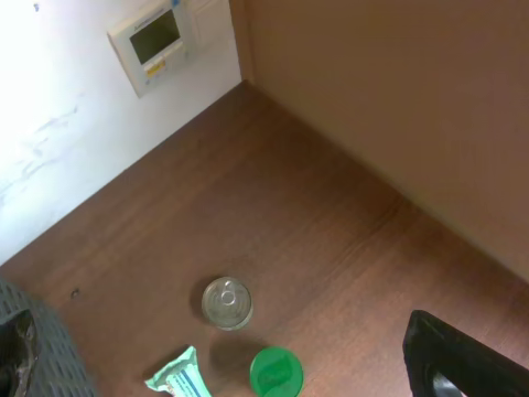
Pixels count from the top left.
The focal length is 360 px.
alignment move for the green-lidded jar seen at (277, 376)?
6.3 centimeters right, 30.6 centimeters down

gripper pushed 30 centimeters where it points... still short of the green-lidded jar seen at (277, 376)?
no

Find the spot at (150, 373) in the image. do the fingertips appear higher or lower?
higher

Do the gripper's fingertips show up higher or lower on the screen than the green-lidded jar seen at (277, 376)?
higher

